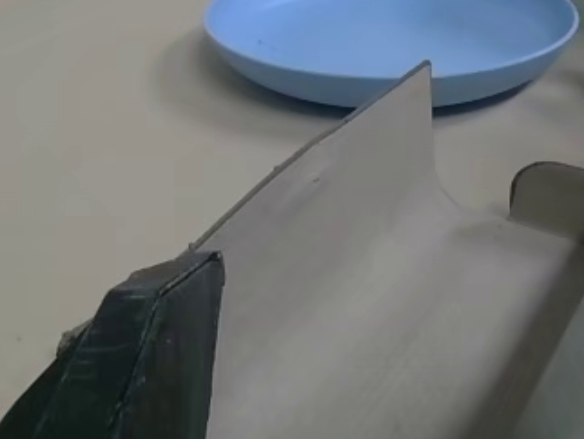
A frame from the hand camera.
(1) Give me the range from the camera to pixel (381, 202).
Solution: About 0.225 metres.
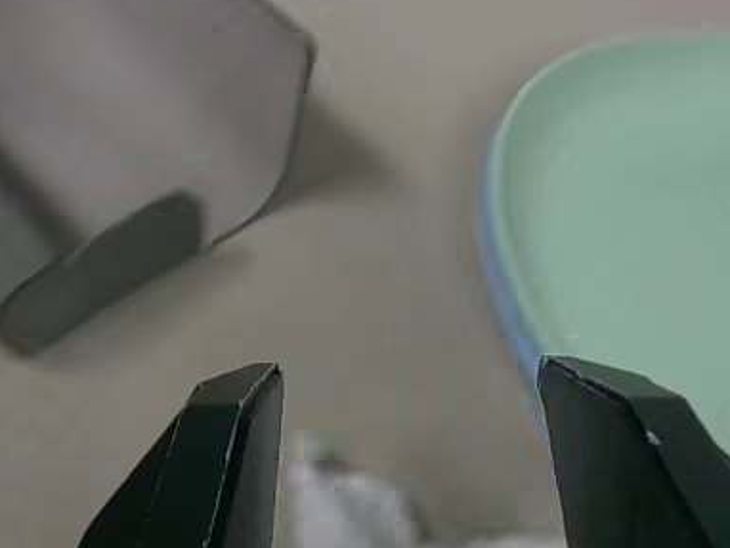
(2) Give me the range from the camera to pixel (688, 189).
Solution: About 0.249 metres.
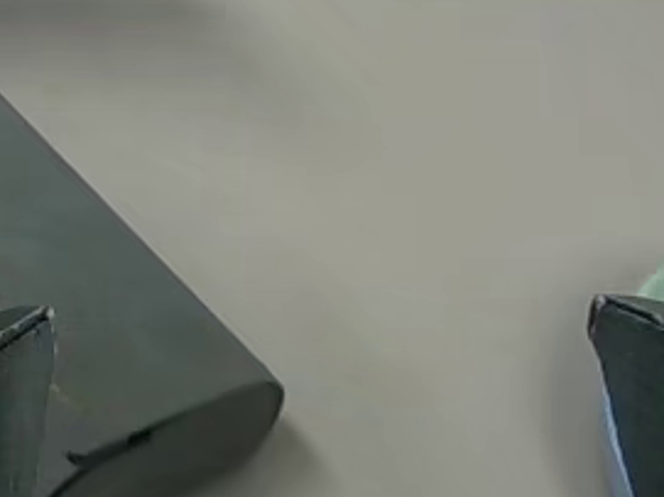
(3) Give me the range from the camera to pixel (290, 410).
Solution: About 0.216 metres.
